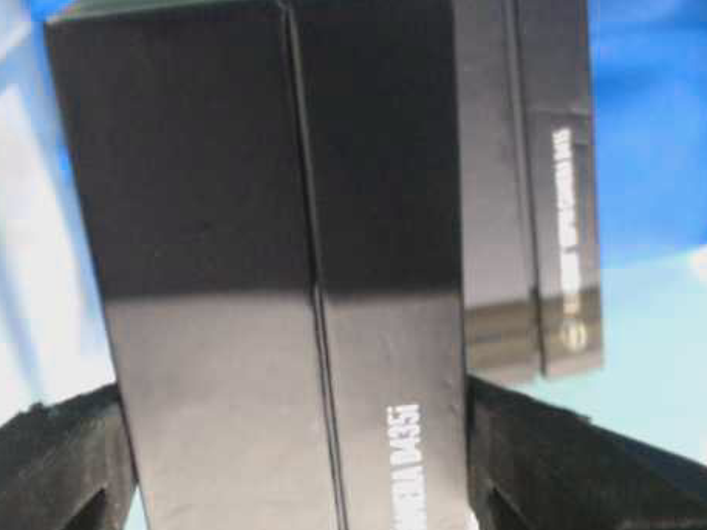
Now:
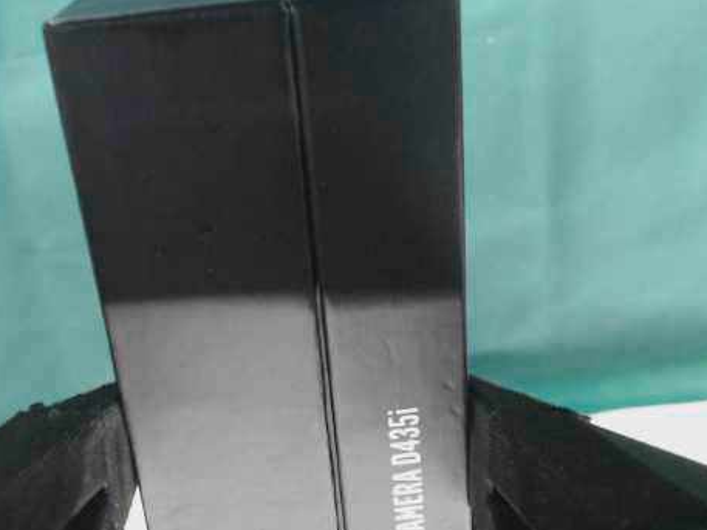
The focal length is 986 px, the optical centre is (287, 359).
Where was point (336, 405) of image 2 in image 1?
moved
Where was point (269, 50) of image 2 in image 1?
moved
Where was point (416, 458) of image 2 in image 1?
moved
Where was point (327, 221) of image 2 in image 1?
moved
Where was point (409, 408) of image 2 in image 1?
moved
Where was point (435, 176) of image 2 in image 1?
moved
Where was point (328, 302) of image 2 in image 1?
moved
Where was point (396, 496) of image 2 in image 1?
moved
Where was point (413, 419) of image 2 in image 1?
moved
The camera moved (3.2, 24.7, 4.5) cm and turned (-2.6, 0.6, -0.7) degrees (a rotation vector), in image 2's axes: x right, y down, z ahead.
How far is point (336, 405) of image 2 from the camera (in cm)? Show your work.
In image 1: it moved, so can't triangulate
Depth: about 15.2 cm
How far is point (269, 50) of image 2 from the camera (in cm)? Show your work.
In image 1: it moved, so can't triangulate
Depth: about 12.8 cm
